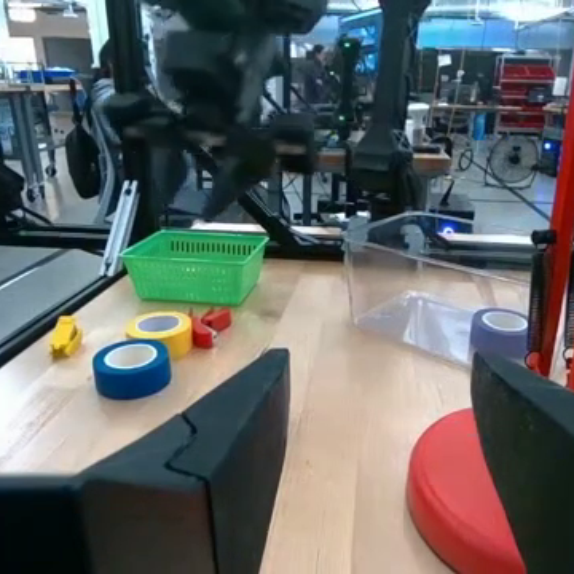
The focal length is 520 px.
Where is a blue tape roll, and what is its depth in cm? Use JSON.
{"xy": [133, 361], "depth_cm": 43.6}
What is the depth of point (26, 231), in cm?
79.9
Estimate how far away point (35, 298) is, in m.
2.751
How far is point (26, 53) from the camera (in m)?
3.935
